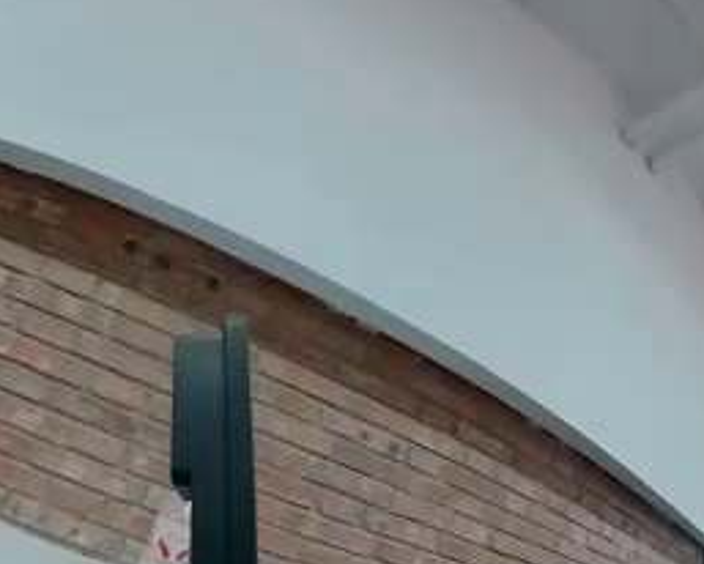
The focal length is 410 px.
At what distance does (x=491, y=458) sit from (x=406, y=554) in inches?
14.23

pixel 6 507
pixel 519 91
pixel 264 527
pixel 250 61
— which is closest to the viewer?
pixel 6 507

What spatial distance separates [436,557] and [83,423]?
35.71 inches

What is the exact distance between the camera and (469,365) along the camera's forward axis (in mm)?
983

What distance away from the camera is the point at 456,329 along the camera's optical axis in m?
0.952

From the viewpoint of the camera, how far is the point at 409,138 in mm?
1066

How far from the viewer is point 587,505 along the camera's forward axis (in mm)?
1262

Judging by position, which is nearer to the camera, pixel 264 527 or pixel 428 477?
pixel 264 527

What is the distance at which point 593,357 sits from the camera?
3.868 ft

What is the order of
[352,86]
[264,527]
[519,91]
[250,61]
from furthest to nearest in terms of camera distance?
[519,91]
[352,86]
[250,61]
[264,527]

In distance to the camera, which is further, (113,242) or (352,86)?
(352,86)

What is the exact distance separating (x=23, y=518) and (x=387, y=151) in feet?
3.635

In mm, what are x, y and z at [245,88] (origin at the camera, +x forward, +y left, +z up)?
(900, 207, 428)

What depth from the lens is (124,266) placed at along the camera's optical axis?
78.6 centimetres

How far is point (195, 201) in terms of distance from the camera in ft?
2.487

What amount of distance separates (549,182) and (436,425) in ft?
2.610

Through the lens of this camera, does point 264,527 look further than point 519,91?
No

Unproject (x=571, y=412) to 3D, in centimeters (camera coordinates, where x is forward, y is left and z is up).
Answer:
(108.3, -59.9, -30.8)

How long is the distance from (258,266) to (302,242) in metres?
0.113

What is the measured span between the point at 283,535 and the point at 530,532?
79.2cm

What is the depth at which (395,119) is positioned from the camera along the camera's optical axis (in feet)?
3.503

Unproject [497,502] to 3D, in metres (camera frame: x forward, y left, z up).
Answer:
(1.062, -0.432, -0.571)

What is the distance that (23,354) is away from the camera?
62.6 centimetres
